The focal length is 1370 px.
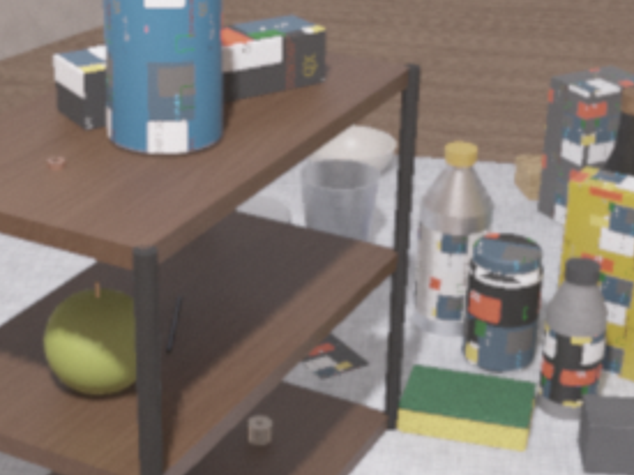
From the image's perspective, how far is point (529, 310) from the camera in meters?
1.230

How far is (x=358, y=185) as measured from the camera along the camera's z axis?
146.2 centimetres

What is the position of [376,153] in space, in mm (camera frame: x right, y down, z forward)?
(74, -104, 1690)

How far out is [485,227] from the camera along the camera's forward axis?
127.8 cm

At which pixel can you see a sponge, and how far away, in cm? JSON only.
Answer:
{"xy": [466, 406], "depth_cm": 115.1}

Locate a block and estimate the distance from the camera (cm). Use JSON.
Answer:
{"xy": [612, 436], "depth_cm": 110.1}

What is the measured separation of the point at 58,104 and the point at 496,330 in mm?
491

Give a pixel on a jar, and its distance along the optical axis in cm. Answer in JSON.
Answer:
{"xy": [503, 303], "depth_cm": 122.0}

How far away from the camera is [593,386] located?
1.181 m

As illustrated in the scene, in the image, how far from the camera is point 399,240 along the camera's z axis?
1.089 metres

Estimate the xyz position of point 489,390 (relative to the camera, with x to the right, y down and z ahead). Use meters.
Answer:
(0.148, 0.131, 1.176)

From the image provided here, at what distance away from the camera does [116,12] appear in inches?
32.39

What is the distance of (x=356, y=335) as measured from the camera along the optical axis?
4.310 feet

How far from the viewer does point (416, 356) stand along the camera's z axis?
128.1 centimetres
